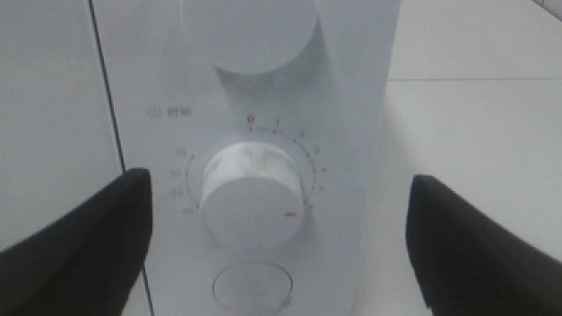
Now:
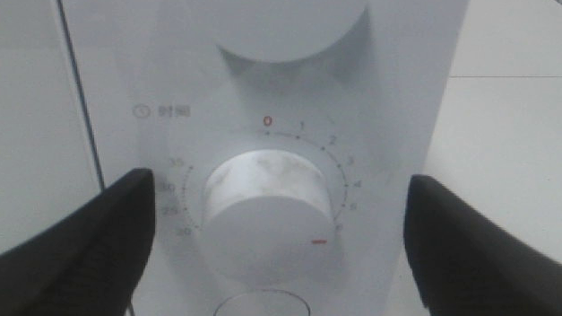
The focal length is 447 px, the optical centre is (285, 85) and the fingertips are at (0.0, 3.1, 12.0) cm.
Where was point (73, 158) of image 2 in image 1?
[102, 150]
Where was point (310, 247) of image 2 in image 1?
[284, 219]
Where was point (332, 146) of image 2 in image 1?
[302, 139]
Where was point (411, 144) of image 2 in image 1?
[363, 137]
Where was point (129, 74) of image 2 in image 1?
[146, 84]
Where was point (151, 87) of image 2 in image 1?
[161, 94]
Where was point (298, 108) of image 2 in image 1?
[274, 108]
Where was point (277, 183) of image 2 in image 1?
[257, 167]
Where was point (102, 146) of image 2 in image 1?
[125, 140]
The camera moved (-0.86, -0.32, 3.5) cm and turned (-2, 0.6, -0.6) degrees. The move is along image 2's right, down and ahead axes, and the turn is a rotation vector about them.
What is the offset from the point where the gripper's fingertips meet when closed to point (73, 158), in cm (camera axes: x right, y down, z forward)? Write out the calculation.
Match in image 1: (102, 150)
Lens distortion: small
Without the rotation = (102, 150) rotated by (2, -0.6, 0.6) degrees = (97, 132)
Parallax in y = 132 - 158 = -26 px
Pixels from centre = 132 - 85 = 47 px
Depth = (focal length × move down - pixels from centre × move ahead) / parallax = (447 × (-0.32) - 47 × 3.5) / (-26) = (-143.04 - 164.5) / (-26) = -307.54 / (-26) = 11.8 cm
Right of the camera = (x - centre x) × depth / focal length = (73 - 285) × 11.8 / 447 = -5.6 cm
Down from the camera = (y - centre y) × depth / focal length = (158 - 85) × 11.8 / 447 = 1.9 cm
From the fingertips = (right, down, depth) - fingertips = (-5.6, 1.9, 11.8) - (0.0, 3.1, 12.0) = (-5.6, -1.2, -0.2) cm
Between the fingers? no
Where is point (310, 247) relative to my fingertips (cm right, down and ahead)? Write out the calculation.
Match in image 1: (284, 219)
Lens distortion: small
Without the rotation = (284, 219) rotated by (2, -0.6, 0.6) degrees = (278, 202)
Parallax in y = 202 - 247 = -45 px
Pixels from centre = 202 - 85 = 117 px
Depth = (focal length × move down - pixels from centre × move ahead) / parallax = (447 × (-0.32) - 117 × 3.5) / (-45) = (-143.04 - 409.5) / (-45) = -552.54 / (-45) = 12.3 cm
Right of the camera = (x - centre x) × depth / focal length = (310 - 285) × 12.3 / 447 = 0.7 cm
Down from the camera = (y - centre y) × depth / focal length = (247 - 85) × 12.3 / 447 = 4.5 cm
From the fingertips = (right, down, depth) - fingertips = (0.7, 4.5, 12.3) - (0.0, 3.1, 12.0) = (0.7, 1.4, 0.3) cm
Between the fingers? maybe
